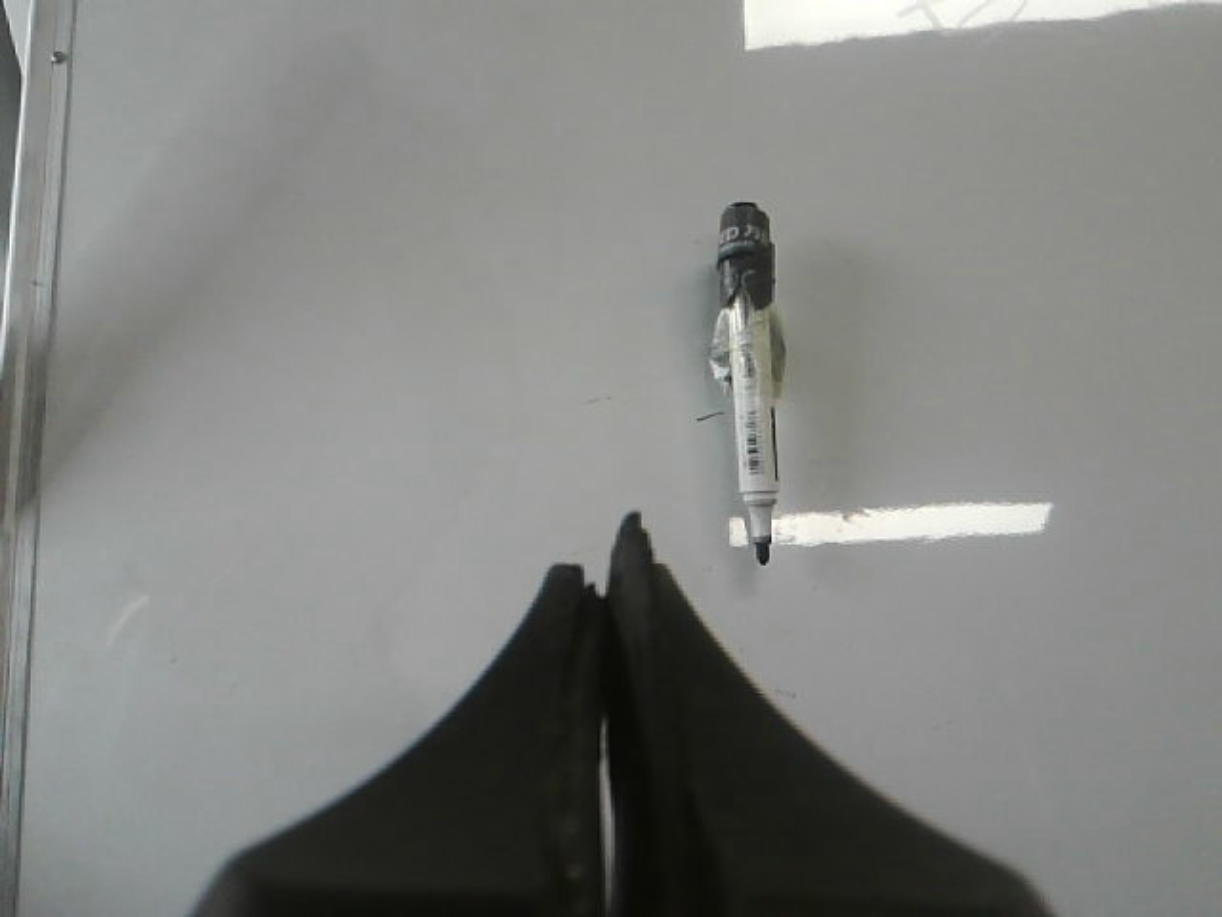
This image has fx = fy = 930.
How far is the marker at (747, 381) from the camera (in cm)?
35.9
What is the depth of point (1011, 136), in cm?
38.7
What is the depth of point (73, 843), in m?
0.358
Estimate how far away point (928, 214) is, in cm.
38.3
